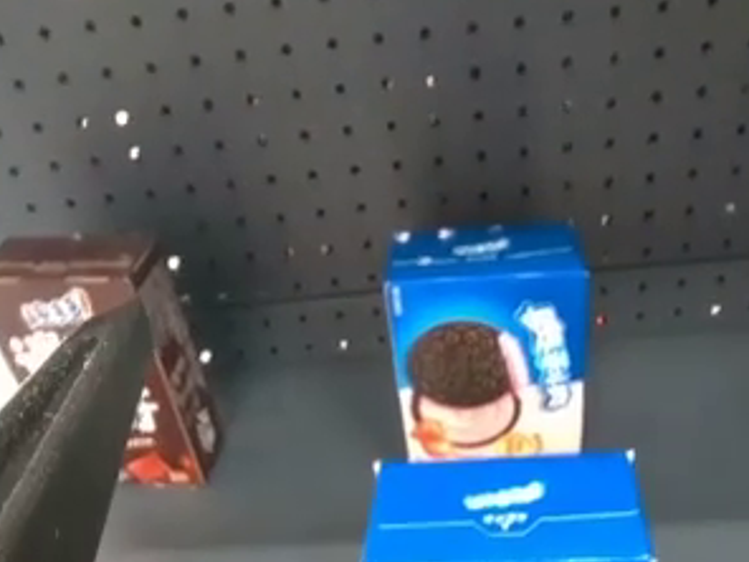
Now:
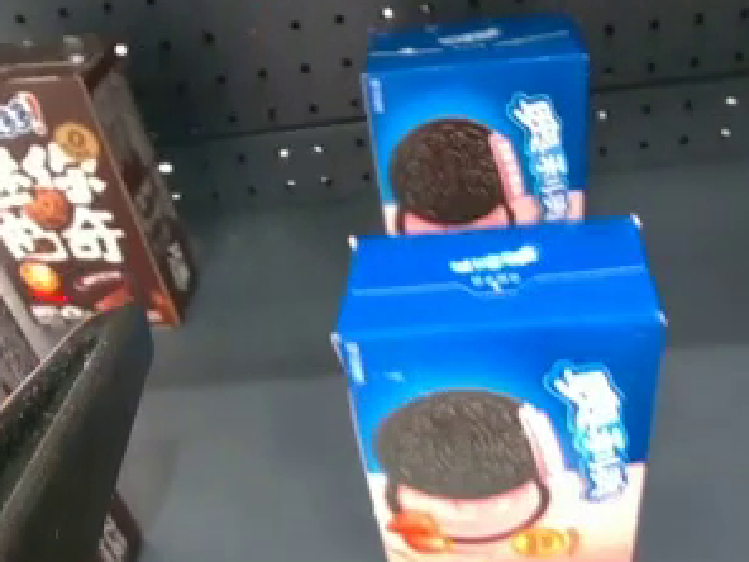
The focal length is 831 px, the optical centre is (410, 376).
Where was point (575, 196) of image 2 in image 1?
[577, 387]
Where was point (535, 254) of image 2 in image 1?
[540, 490]
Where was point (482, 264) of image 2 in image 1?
[493, 501]
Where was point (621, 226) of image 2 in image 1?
[616, 461]
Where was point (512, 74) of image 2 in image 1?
[520, 286]
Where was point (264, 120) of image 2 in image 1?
[289, 290]
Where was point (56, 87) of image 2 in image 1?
[107, 287]
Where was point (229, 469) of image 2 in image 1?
out of view
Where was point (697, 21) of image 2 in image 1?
[687, 212]
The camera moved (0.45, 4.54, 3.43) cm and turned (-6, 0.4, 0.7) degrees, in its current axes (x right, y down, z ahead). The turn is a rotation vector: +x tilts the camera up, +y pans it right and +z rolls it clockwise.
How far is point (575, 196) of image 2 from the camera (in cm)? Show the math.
In image 1: (577, 387)
Lens distortion: small
Corrected for the turn = (577, 387) rotated by (6, -0.4, -0.7) degrees = (571, 298)
Shift in y = 298 − 196 = 102 px
Pixels from centre = 298 − 376 = -78 px
Depth = (focal length × move down − pixels from centre × move ahead) ÷ shift = (831 × 4.54 − (-78) × 3.43) ÷ 102 = (3772.74 − (-267.54)) ÷ 102 = 4040.28 ÷ 102 = 39.6 cm
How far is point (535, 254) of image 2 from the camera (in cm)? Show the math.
In image 1: (540, 490)
Lens distortion: small
Corrected for the turn = (540, 490) rotated by (6, -0.4, -0.7) degrees = (534, 401)
Shift in y = 401 − 254 = 147 px
Pixels from centre = 401 − 376 = 25 px
Depth = (focal length × move down − pixels from centre × move ahead) ÷ shift = (831 × 4.54 − 25 × 3.43) ÷ 147 = (3772.74 − 85.75) ÷ 147 = 3686.99 ÷ 147 = 25.1 cm
